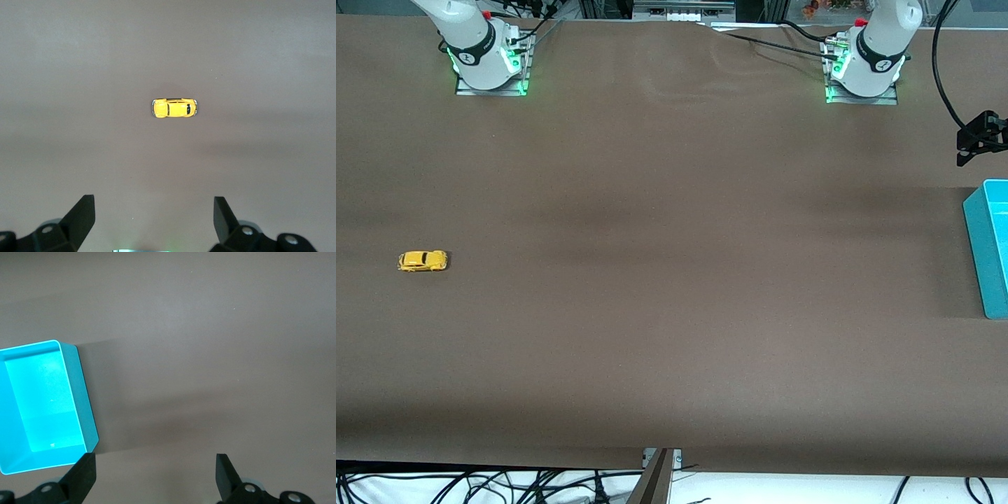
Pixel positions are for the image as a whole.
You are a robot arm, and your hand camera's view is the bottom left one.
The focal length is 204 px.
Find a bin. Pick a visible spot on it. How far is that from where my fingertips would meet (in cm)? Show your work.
Where the fingertips would meet: pixel (156, 457), depth ≈ 16.4 cm
Bin: pixel (79, 394), depth ≈ 53.0 cm
Ahead = object depth − fingertip depth = 53.0 − 16.4 = 36.6 cm
Right of the fingertips ≈ -22.7 cm
Down from the fingertips ≈ -2.5 cm
Total distance = √(ahead² + right² + down²) = √(36.6² + (-22.7)² + (-2.5)²) = 43.1 cm
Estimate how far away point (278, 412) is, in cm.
59.4
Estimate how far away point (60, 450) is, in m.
0.615
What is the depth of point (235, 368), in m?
0.573
